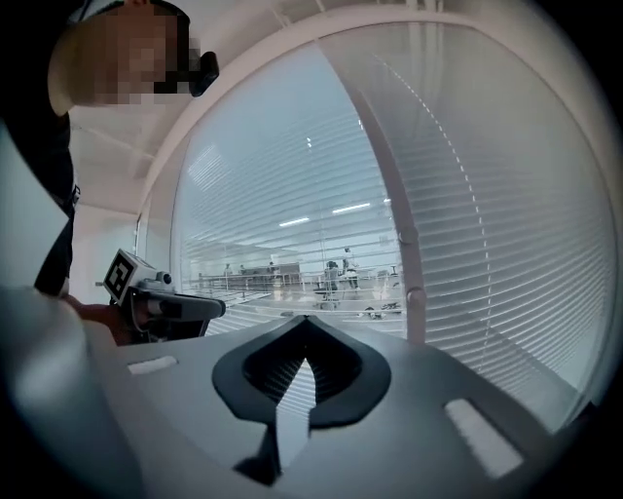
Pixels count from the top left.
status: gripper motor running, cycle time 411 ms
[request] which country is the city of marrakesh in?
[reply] marrakesh is in morocco.
[request] does the post at 413,284 sit further than 400 millimetres away from the lens
[reply] No
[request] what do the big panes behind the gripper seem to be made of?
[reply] glass
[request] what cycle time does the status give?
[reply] 411 ms
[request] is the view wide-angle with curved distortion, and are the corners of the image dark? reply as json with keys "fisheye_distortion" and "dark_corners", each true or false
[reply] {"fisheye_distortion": true, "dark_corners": true}
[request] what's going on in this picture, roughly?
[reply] it's a fisheye view over a gripper, with a person in dark clothing on the left and big windows with blinds looking into another room.
